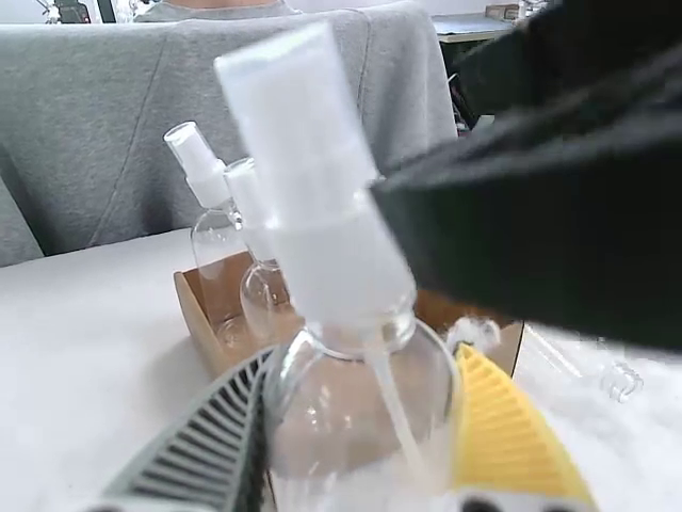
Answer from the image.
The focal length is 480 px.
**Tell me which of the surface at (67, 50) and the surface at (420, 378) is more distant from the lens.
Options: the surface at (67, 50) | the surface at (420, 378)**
the surface at (67, 50)

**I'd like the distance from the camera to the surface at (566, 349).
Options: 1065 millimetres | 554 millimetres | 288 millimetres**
288 millimetres

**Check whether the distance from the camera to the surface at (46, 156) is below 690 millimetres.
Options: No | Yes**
Yes

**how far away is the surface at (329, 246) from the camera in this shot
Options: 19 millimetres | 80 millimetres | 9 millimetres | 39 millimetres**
80 millimetres

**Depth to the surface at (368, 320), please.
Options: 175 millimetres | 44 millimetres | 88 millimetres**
88 millimetres

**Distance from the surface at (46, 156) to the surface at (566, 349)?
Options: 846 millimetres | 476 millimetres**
476 millimetres

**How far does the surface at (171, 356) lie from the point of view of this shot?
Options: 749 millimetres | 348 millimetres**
348 millimetres

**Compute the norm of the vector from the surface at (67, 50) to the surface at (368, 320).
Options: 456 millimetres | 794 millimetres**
456 millimetres

